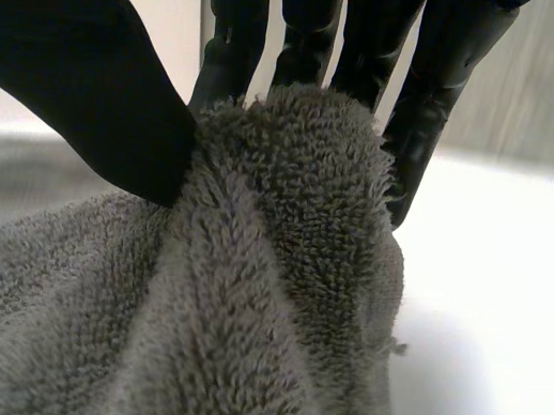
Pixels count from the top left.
Looking through the camera, the point at [552, 12] is about 20.7in away.
In the real scene, the point at [506, 170] and the point at [552, 49] are separated by 5.9in, point to point.
The camera is separated from the point at [195, 67] by 33.5in.
From where the picture was taken, the point at [479, 105] is about 23.3in away.
